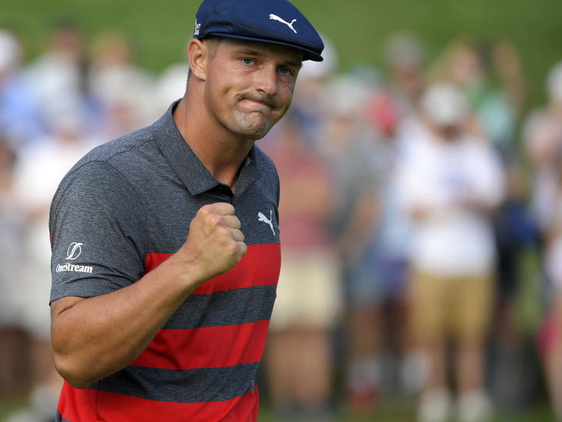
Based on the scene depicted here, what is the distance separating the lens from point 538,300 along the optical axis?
779 inches

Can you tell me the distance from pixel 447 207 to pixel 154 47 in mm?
21551

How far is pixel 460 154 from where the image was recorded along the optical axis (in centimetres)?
1670

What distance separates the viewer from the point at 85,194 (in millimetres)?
5566

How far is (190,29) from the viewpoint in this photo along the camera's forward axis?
38.7 m

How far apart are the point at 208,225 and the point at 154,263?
485mm

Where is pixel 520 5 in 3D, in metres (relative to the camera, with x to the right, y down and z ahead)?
(4.93, -4.23, 40.43)

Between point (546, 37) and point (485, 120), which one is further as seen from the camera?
point (546, 37)

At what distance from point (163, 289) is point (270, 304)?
1.36 m

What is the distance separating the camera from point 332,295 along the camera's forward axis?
1678 cm

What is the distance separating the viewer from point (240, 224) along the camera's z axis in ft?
18.3

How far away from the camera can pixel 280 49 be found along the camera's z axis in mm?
5840

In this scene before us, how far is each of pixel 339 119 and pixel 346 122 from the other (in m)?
0.08

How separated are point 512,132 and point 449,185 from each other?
13.8ft

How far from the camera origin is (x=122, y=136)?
618 centimetres

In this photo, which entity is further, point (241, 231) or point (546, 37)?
point (546, 37)

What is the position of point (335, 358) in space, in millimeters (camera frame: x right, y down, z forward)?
(528, 1423, 18903)

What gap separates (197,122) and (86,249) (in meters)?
0.91

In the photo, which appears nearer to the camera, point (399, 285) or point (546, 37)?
point (399, 285)

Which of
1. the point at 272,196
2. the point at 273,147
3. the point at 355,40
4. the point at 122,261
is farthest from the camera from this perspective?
the point at 355,40

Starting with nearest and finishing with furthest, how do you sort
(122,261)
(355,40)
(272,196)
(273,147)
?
1. (122,261)
2. (272,196)
3. (273,147)
4. (355,40)

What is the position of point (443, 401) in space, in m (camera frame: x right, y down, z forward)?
(1.36, 1.60, 16.51)

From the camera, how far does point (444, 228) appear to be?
16.4 metres
